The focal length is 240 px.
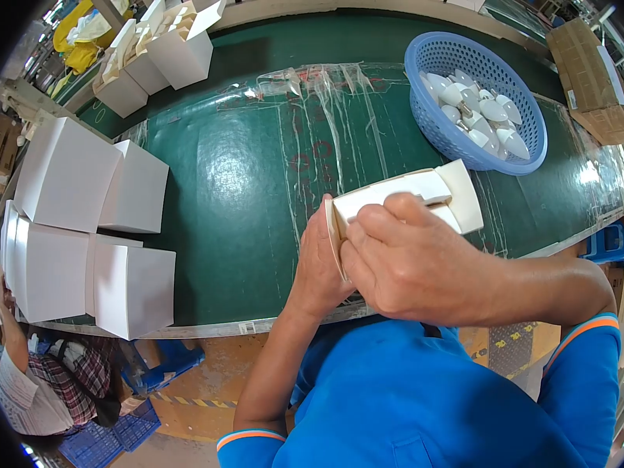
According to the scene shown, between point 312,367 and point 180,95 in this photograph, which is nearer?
point 312,367

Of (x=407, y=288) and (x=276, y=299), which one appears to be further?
(x=276, y=299)

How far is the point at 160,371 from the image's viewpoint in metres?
0.740

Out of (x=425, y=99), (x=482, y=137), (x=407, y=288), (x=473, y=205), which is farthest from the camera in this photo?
(x=482, y=137)

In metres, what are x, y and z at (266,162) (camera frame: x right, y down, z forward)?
(-0.069, -0.106, 0.342)

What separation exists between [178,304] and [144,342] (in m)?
1.233

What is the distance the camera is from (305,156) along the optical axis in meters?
0.346

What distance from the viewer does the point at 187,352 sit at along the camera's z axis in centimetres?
97.9

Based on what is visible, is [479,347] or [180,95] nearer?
[180,95]

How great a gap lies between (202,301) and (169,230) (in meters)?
0.125

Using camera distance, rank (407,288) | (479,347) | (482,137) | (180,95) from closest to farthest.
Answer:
(407,288), (482,137), (180,95), (479,347)

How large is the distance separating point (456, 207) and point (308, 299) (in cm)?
19.4

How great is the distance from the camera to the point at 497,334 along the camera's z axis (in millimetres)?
1003

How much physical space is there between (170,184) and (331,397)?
390 millimetres

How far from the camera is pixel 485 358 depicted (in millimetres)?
983

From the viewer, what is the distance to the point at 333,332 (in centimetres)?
38.4

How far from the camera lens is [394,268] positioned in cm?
13.5

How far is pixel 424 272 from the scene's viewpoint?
13.0 centimetres

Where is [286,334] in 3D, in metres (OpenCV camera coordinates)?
(-0.033, 0.122, 0.274)

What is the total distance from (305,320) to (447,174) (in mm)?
229

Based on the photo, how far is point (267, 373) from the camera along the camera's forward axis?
0.264m

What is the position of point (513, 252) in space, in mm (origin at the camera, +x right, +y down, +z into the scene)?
(365, 32, 321)

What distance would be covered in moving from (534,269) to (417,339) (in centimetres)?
19.3
